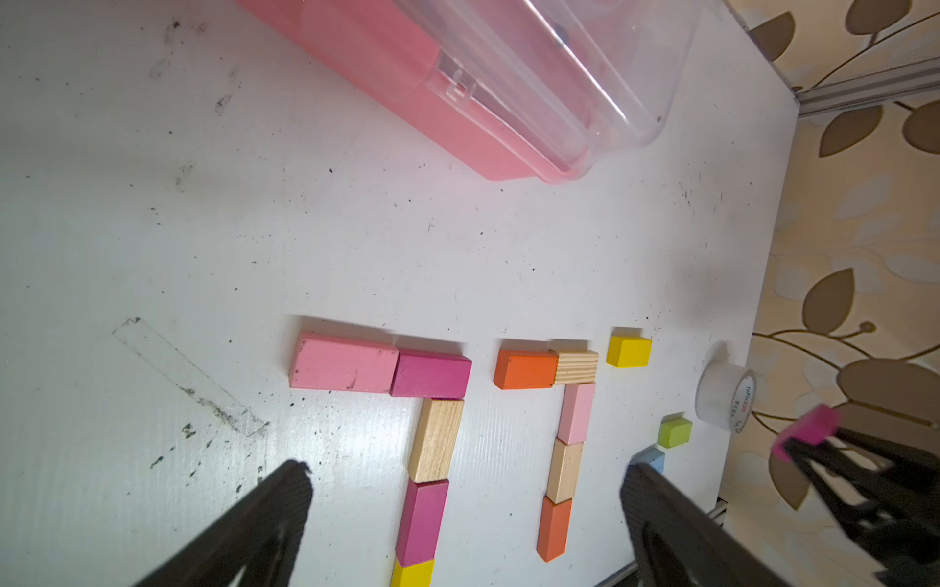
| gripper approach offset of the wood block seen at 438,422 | 0.115 m |
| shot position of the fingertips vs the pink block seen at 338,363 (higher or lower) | lower |
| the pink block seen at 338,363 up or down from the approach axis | down |
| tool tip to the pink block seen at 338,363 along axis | 0.097 m |
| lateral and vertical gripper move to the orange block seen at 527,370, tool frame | 0.051 m to the right, 0.096 m down |
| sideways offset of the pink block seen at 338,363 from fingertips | 0.079 m to the left |
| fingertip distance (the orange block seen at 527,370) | 0.196 m |
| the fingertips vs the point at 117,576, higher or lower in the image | higher |
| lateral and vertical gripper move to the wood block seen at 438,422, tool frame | 0.022 m to the left, 0.103 m down |
